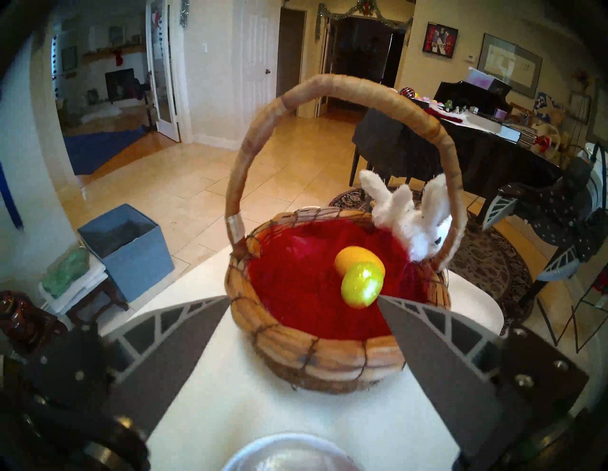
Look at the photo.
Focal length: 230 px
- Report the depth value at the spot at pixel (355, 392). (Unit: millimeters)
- 253 mm or so.
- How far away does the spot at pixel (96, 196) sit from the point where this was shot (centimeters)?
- Looks like 187.0 cm.
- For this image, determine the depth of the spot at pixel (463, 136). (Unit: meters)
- I'd say 0.844 m.
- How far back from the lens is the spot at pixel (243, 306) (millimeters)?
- It's about 196 mm away.
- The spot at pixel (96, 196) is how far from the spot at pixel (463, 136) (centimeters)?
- The distance is about 277.6 cm.
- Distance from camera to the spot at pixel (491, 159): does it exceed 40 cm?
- Yes
